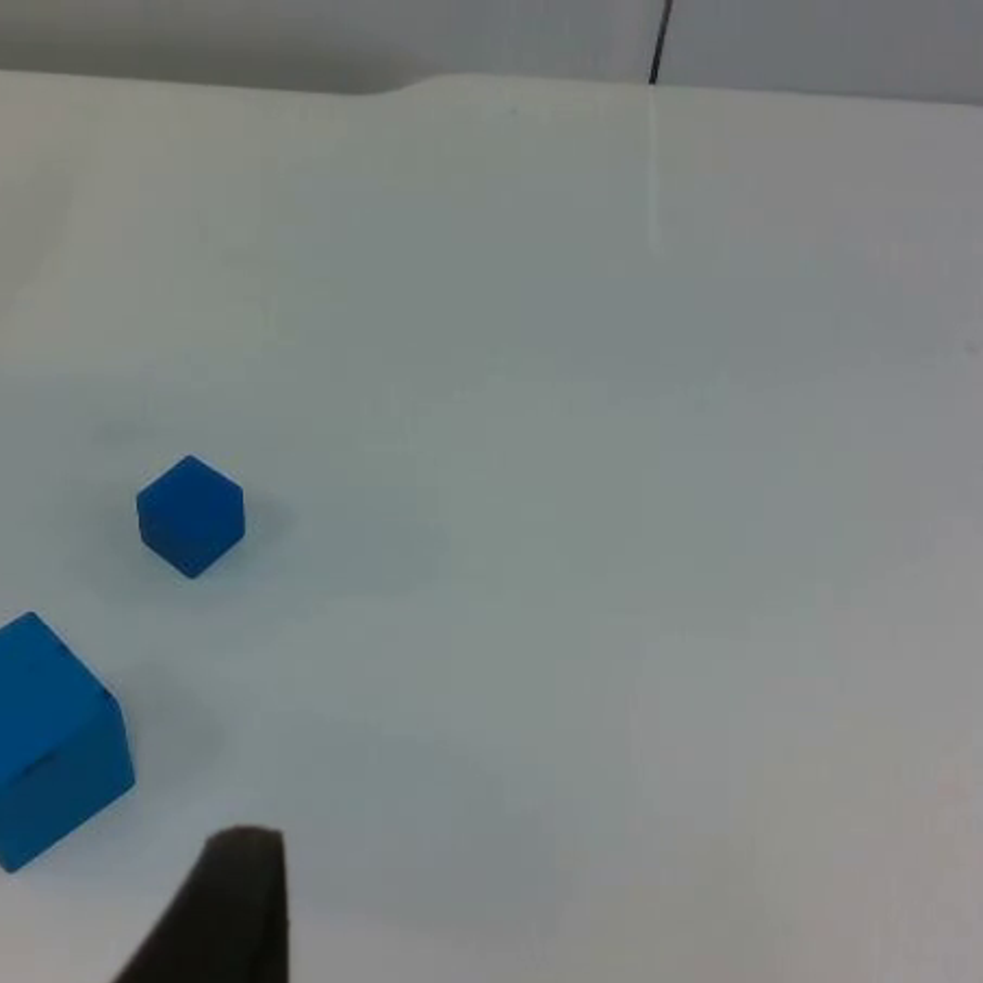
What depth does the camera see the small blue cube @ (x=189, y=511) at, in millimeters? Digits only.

483

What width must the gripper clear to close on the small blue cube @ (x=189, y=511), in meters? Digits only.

0.04

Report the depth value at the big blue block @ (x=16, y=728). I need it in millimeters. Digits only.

396

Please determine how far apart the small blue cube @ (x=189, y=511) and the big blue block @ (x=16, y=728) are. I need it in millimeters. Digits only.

118

